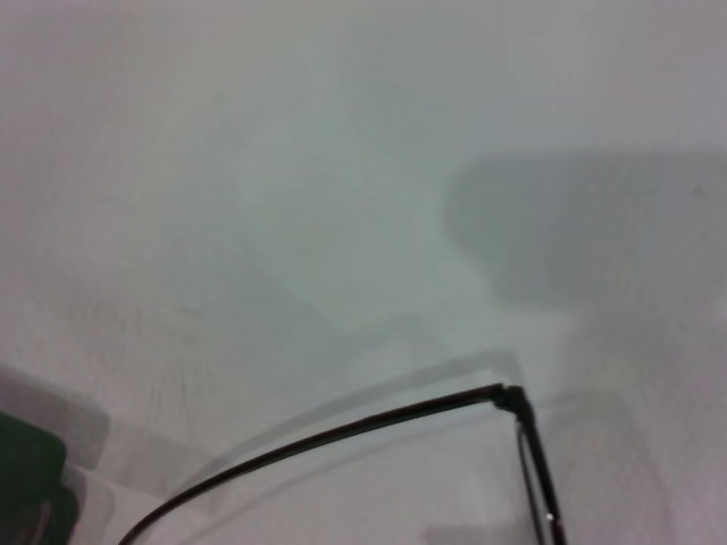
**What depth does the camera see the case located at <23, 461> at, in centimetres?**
22.9 cm

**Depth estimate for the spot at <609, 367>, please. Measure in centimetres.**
23.7 cm

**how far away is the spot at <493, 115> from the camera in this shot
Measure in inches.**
10.7 in

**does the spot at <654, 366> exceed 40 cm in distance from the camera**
no

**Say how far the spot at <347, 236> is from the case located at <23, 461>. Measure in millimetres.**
135 mm

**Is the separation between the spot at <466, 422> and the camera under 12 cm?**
no

